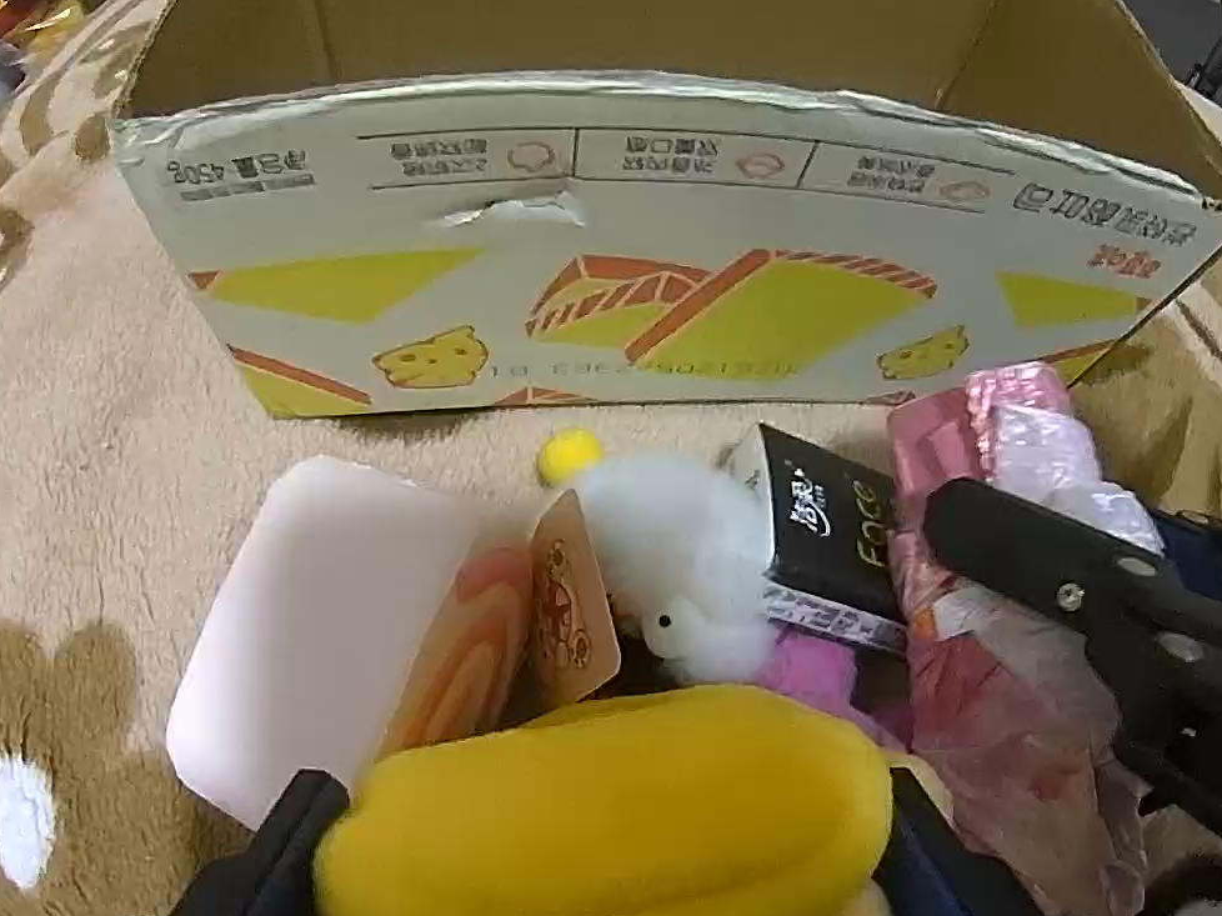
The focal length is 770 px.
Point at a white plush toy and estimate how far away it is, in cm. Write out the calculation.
Location: (680, 540)
Endpoints: (606, 582), (759, 501)
Apparent span = sqrt((759 - 606)^2 + (582 - 501)^2) = 173 px
Actual span: about 3.7 cm
Distance = focal length * actual span / apparent span = 770 * 3.7 / 173 = 16.5 cm
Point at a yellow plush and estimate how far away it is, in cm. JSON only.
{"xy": [604, 861], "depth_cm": 8.3}
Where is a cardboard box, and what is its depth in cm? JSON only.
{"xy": [916, 156], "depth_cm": 11.4}
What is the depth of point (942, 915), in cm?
7.7
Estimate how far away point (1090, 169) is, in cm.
11.2
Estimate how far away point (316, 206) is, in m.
0.118
